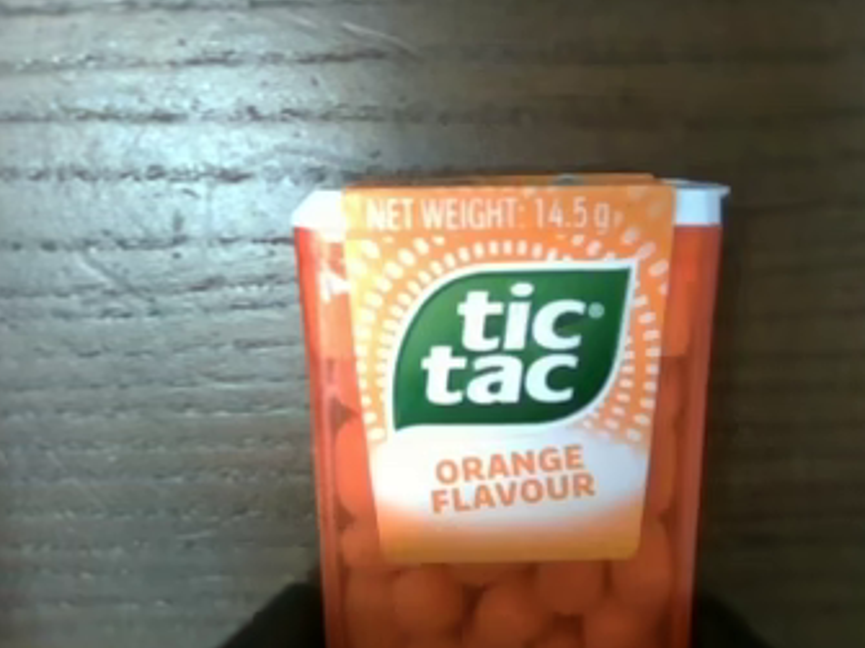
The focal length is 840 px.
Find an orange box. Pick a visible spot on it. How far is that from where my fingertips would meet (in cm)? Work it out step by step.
Where the fingertips would meet: pixel (485, 642), depth ≈ 9.6 cm
Orange box: pixel (509, 293), depth ≈ 7.2 cm
Forward = object depth - fingertip depth = 7.2 - 9.6 = -2.4 cm
Right of the fingertips ≈ 0.2 cm
Down from the fingertips ≈ -3.9 cm
Distance = sqrt(forward^2 + right^2 + down^2) = sqrt((-2.4)^2 + 0.2^2 + (-3.9)^2) = 4.6 cm
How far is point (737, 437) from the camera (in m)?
0.091
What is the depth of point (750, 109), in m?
0.083
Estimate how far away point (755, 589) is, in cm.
9.5
